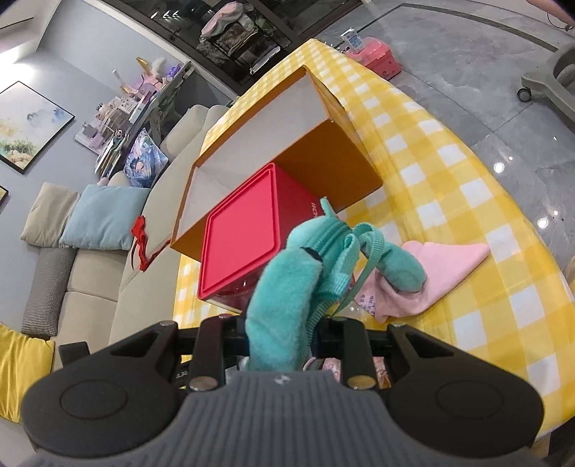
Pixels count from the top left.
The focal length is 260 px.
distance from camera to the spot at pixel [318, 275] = 0.098 meters
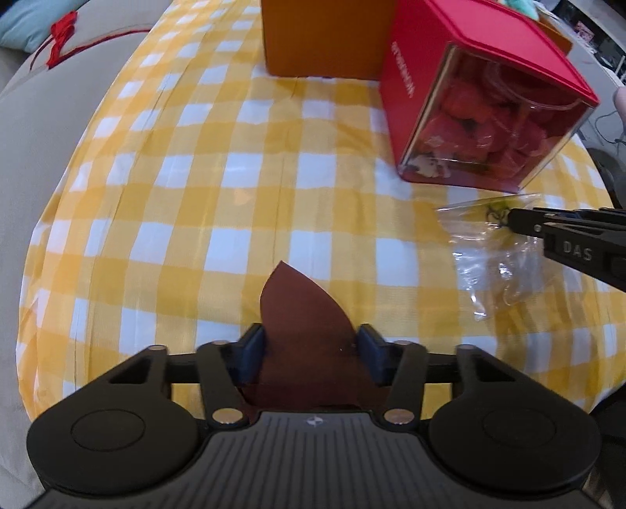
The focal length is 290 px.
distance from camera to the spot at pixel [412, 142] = 0.169 meters
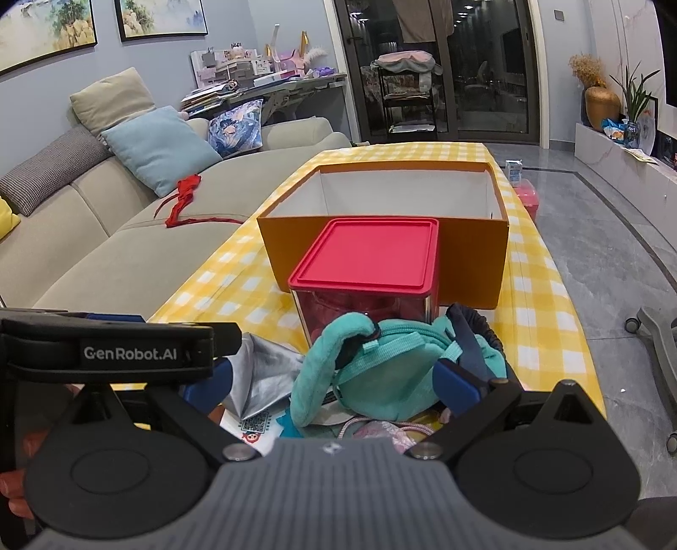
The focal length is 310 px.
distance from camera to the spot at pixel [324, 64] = 2.237 meters
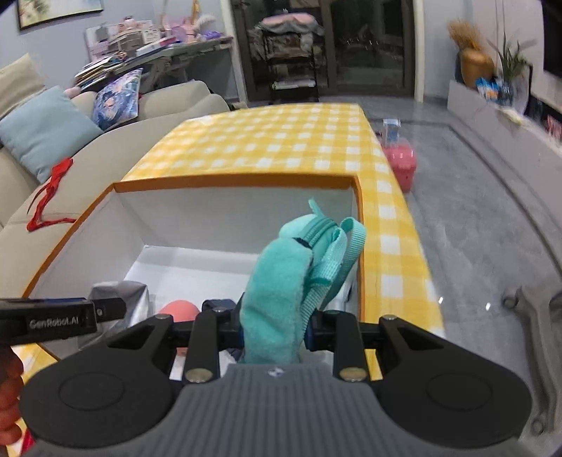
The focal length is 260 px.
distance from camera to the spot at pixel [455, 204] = 0.935 meters
